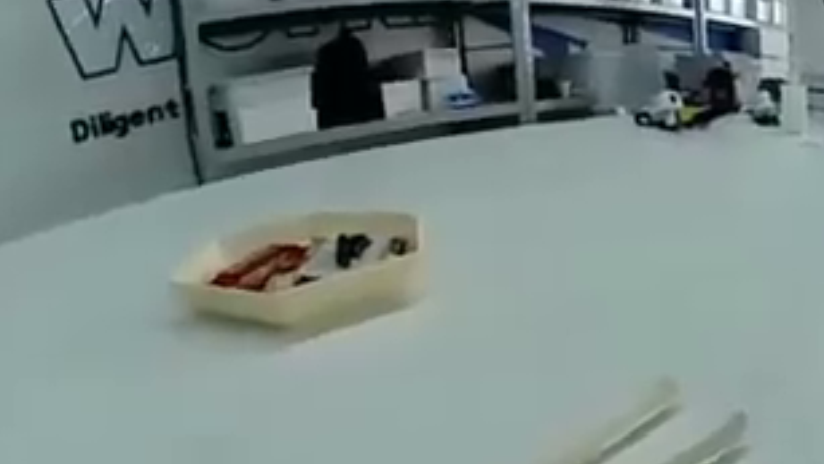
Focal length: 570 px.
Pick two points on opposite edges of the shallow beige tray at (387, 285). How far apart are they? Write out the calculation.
Actual size ≈ 18.7 cm
Edges: (186, 297), (425, 249)
Size in the image = √((425 - 186)² + (297 - 249)²) = 244 px
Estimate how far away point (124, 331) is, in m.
0.413
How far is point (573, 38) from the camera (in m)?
3.072
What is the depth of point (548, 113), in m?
2.600
